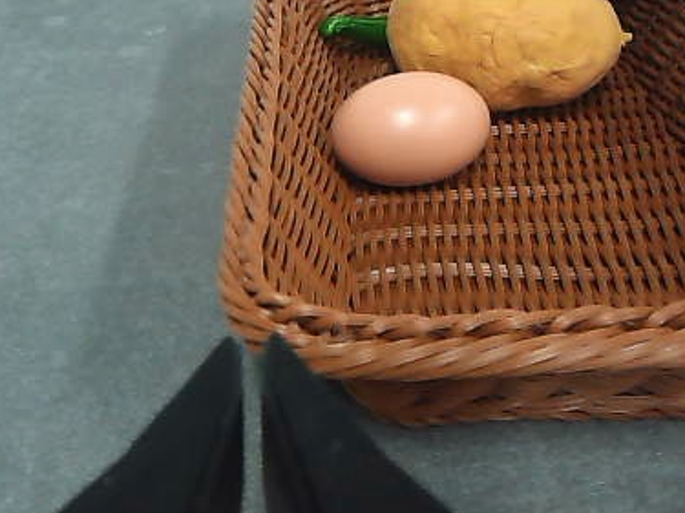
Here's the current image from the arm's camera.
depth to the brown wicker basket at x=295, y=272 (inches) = 9.8
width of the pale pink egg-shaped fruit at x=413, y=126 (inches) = 2.4
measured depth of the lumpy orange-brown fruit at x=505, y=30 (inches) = 12.6
